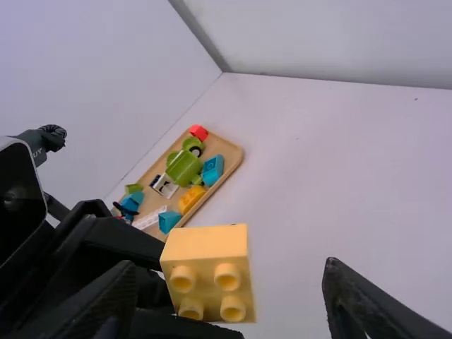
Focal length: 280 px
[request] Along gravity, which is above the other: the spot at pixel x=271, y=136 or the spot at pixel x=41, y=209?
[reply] the spot at pixel x=41, y=209
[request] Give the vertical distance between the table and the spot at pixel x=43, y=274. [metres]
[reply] 0.238 m
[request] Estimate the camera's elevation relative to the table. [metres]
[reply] 0.284 m
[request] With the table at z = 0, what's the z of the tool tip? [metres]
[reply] 0.210 m
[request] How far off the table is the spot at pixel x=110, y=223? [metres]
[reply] 0.226 m
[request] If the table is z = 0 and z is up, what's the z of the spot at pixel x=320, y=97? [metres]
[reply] 0.000 m
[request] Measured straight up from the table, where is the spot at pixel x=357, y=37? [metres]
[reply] 0.065 m
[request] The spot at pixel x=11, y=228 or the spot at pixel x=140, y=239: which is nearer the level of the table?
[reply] the spot at pixel x=140, y=239
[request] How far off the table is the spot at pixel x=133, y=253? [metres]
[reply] 0.216 m
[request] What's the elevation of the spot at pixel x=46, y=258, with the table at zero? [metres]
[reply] 0.239 m
